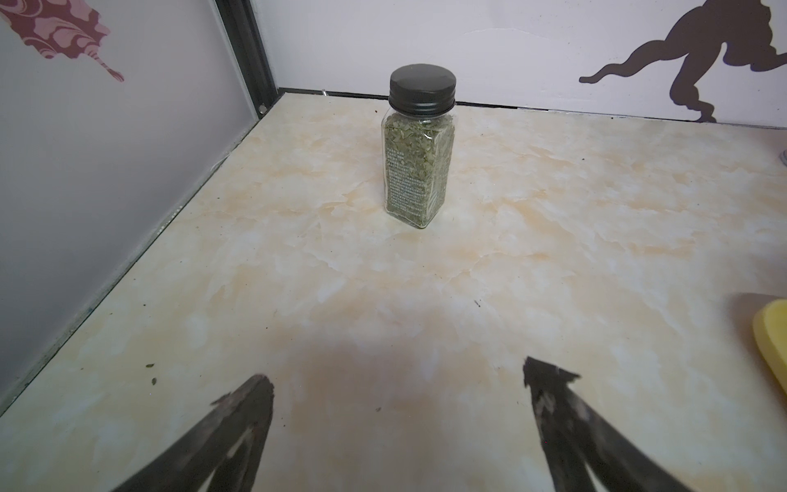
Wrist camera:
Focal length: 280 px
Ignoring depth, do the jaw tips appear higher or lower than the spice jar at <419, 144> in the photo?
The jaw tips are lower in the photo.
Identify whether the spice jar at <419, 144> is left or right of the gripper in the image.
Going by the photo, right.
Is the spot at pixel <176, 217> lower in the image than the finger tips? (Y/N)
N.
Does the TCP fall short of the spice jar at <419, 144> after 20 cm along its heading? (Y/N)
N
